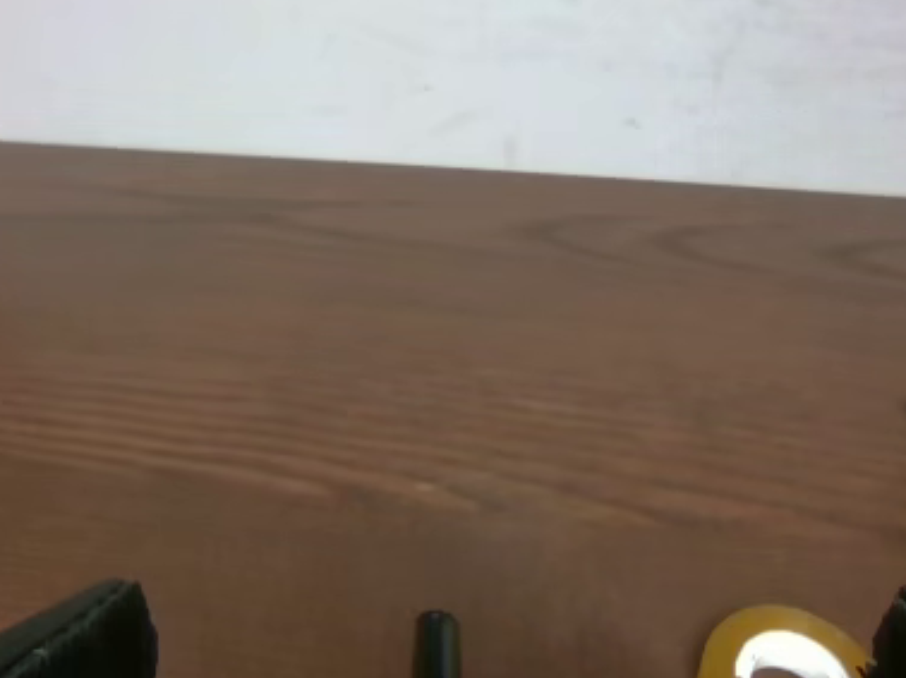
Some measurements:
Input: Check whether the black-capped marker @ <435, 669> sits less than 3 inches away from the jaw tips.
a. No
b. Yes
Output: a.
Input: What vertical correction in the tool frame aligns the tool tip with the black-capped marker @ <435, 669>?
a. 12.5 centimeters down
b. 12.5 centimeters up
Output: a.
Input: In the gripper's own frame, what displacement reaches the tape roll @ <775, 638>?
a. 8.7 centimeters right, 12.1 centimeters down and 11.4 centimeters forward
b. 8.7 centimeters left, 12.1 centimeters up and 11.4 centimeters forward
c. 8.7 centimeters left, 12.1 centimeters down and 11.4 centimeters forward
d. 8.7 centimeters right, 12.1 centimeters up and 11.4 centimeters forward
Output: a.
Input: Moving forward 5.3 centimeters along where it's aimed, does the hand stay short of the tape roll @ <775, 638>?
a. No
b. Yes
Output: b.
